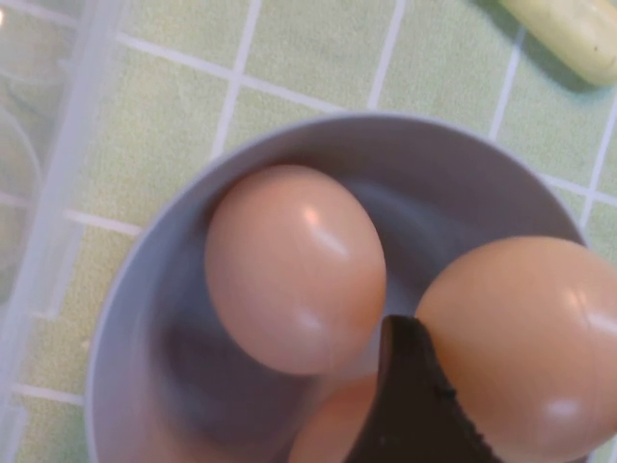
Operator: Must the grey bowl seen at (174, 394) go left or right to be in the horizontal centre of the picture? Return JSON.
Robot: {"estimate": "right"}
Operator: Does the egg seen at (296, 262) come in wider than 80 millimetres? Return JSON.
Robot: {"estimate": false}
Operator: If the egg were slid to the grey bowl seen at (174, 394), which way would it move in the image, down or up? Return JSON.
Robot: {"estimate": "down"}
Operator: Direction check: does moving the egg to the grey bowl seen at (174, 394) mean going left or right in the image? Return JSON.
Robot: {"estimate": "left"}
